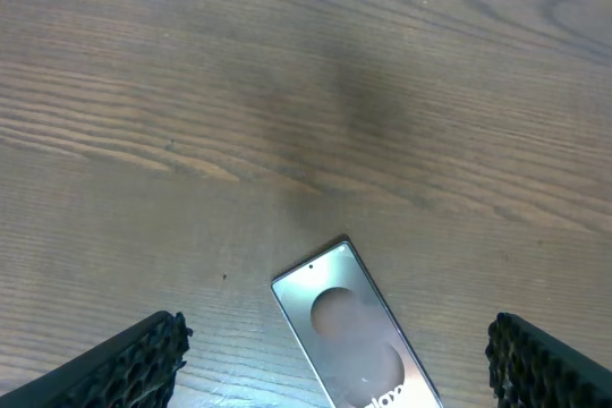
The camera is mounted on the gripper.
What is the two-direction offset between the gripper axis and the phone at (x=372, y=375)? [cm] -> 2.9 to the right; 19.4 down
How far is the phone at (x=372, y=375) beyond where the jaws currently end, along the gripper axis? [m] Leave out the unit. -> 0.144
